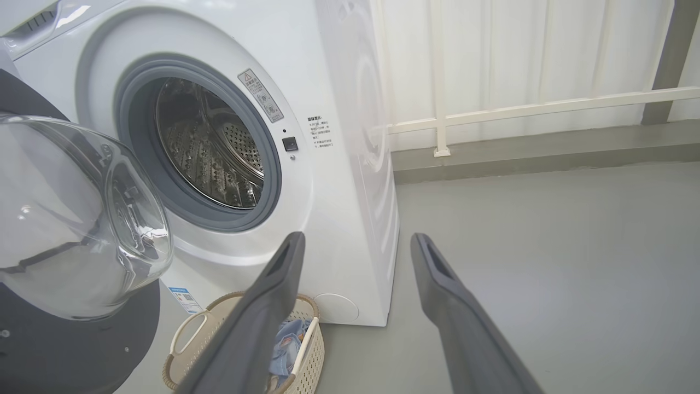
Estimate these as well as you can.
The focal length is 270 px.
Which of the point at (190, 230) and the point at (554, 123) is at the greater distance from the camera? Reply in plain English.
the point at (554, 123)
Roughly how far is the point at (319, 123) from the point at (553, 203) in the actual scene (inches)? Reply in plain English.
The distance is about 34.9 in.
Quick one: depth of the point at (561, 185) (inches)? Reply in plain English.
About 37.8 in from the camera.
The point at (438, 293) further away than the point at (319, 123)? Write 1 for yes and 0 for no.
0
How far back is the point at (435, 80) relative to the point at (553, 203), as seen by the camera (inches)? Reply in plain English.
About 7.9 in further away.
distance from the point at (554, 123) to the point at (435, 80) (inches)? Reply in plain English.
roughly 23.1 in
